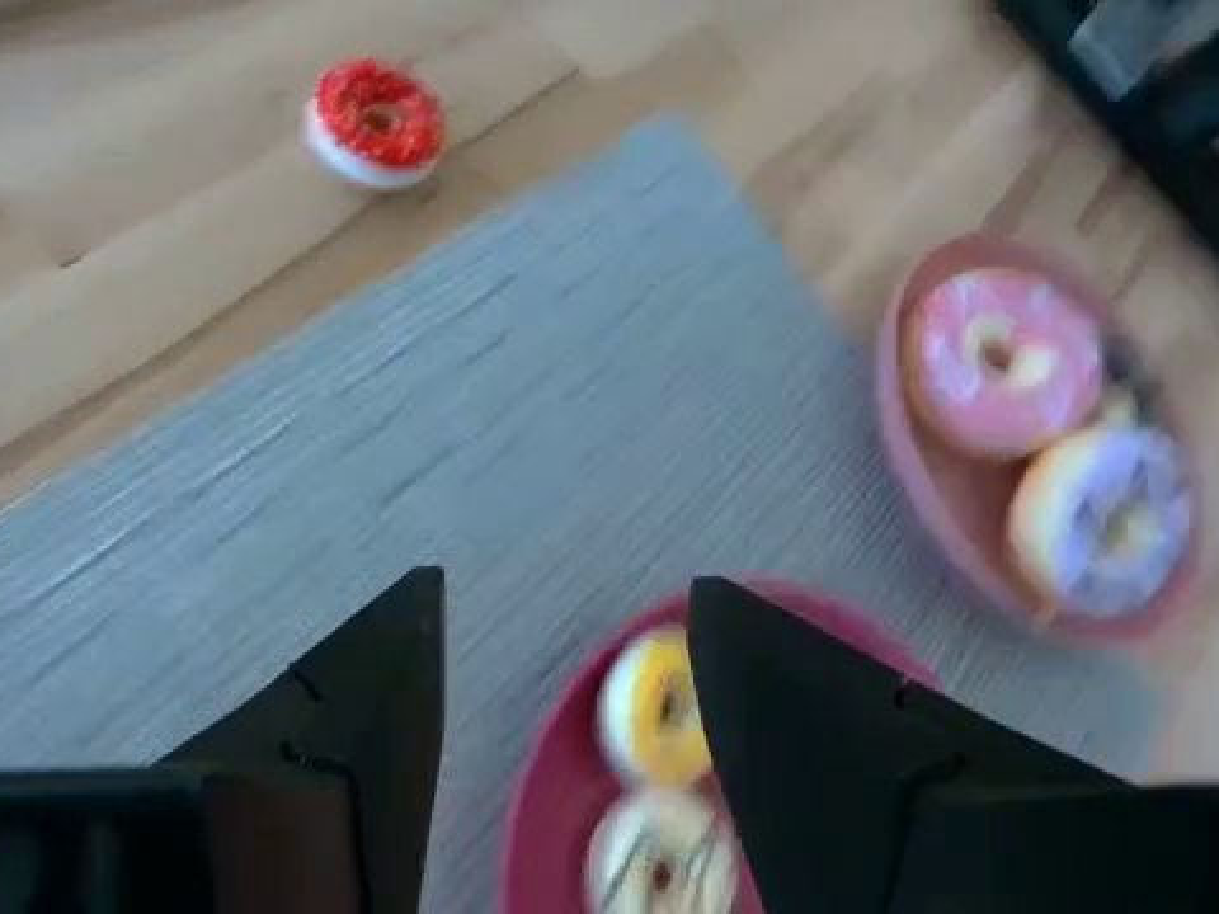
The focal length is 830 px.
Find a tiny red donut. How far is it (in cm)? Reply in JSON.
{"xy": [377, 102], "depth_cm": 29.4}
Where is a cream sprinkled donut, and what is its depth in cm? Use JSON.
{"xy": [1098, 524], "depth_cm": 32.8}
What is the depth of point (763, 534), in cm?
32.3
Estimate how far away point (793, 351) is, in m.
0.358
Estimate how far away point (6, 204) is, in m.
0.254
